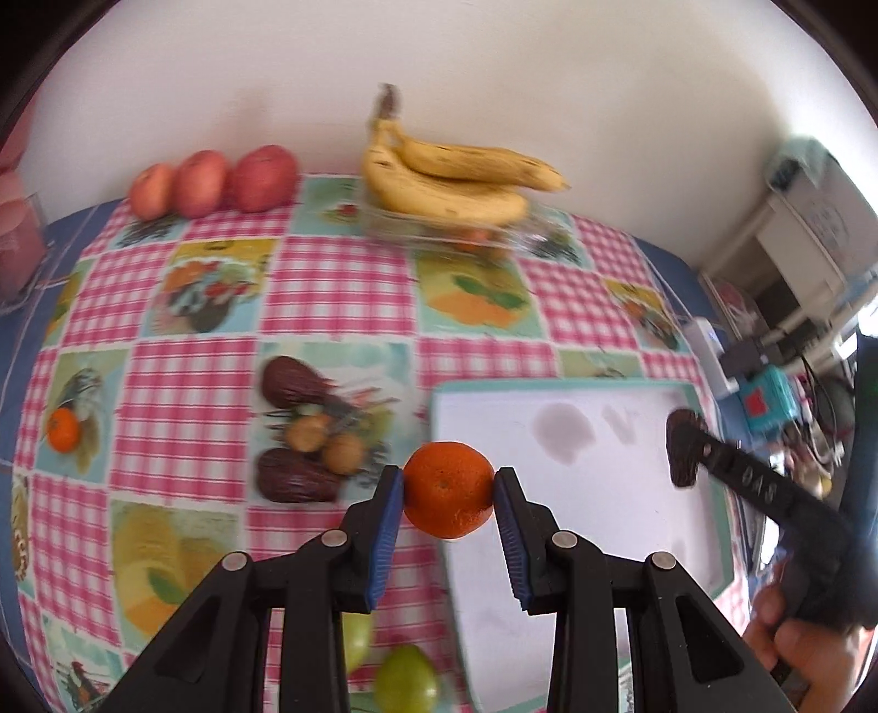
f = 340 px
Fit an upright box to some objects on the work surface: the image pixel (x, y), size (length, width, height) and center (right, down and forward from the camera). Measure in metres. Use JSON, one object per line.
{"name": "small brown round fruit", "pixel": [307, 434], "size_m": [0.033, 0.022, 0.018], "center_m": [-0.080, 0.049, 0.200]}
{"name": "small brown round fruit", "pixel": [344, 454], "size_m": [0.025, 0.024, 0.019], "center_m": [-0.059, 0.061, 0.199]}

